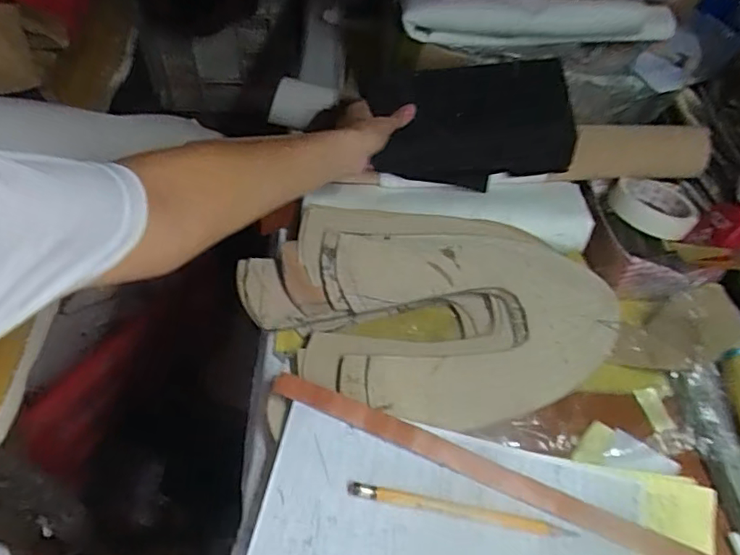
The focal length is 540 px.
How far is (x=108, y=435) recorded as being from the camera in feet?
3.55

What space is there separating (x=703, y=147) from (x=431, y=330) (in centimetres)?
43.7

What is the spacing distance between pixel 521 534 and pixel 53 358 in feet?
3.38

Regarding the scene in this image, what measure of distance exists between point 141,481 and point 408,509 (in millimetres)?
819

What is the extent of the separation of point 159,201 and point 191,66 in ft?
3.42

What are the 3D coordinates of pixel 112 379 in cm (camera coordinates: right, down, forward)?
(-50.2, 19.9, 105.9)

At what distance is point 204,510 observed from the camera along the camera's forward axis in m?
1.03

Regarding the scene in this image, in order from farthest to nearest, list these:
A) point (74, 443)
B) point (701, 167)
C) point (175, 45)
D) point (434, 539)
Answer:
point (175, 45), point (74, 443), point (701, 167), point (434, 539)

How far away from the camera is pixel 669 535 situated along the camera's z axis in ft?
1.43

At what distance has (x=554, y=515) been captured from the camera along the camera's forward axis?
428 millimetres

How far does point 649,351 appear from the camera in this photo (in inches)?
21.88

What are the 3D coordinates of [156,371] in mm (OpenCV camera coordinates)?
(-447, 196, 1134)

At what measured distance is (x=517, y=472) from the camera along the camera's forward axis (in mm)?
439

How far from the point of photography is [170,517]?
1.01 m

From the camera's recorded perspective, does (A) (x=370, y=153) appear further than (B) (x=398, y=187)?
No

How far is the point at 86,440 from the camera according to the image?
3.329ft

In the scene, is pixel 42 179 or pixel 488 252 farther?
pixel 488 252

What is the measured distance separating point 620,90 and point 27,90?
76.4 cm

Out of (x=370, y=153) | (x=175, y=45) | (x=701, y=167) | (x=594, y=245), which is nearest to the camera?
(x=370, y=153)

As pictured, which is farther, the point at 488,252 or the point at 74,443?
the point at 74,443

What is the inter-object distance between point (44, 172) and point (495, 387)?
1.283 feet

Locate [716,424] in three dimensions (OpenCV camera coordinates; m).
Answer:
(0.313, 0.133, 0.490)

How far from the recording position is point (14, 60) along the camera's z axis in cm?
67.7
